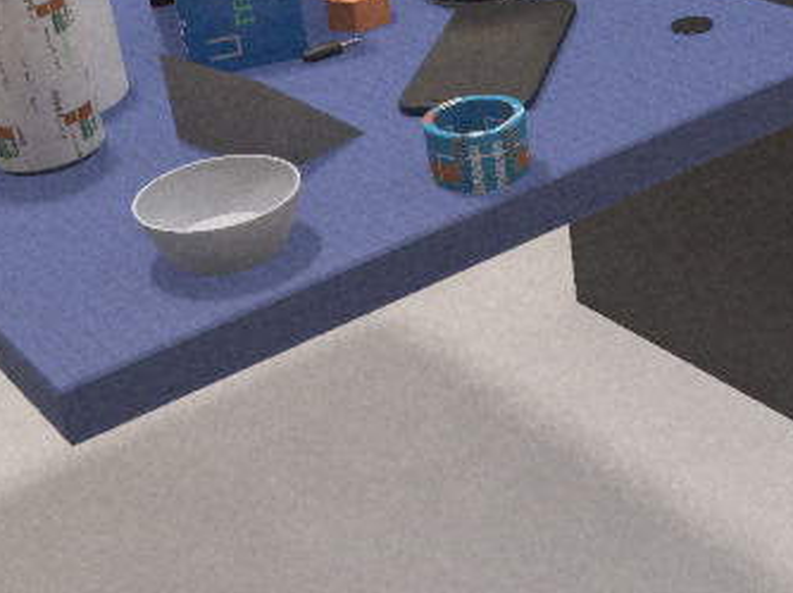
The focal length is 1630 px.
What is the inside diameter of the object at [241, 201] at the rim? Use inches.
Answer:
3.1
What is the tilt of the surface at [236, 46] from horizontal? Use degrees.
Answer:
90
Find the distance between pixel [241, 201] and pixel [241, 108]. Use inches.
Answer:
2.6
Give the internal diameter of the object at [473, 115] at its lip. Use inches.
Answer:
1.6
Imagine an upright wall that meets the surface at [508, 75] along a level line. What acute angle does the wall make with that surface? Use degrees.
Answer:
90
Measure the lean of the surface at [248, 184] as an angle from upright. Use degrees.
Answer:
22
